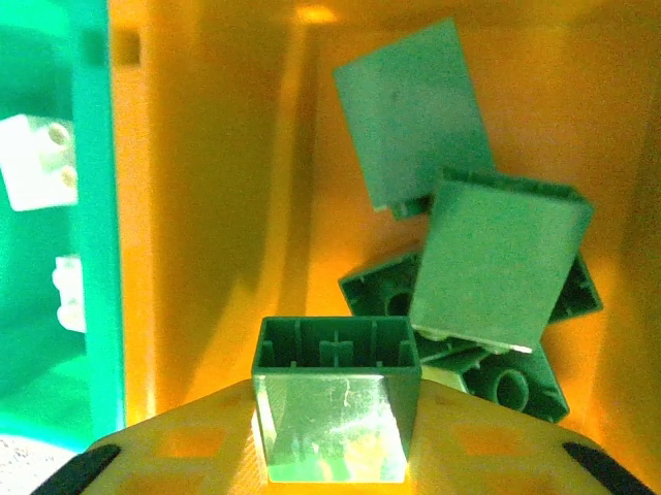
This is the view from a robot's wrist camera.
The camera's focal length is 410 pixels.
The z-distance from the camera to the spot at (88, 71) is 0.076 m.
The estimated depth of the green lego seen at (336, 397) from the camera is 0.076 m.
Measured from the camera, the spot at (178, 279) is 0.085 m away.
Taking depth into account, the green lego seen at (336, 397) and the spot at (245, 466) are 0.021 m apart.
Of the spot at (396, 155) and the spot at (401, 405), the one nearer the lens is the spot at (401, 405).
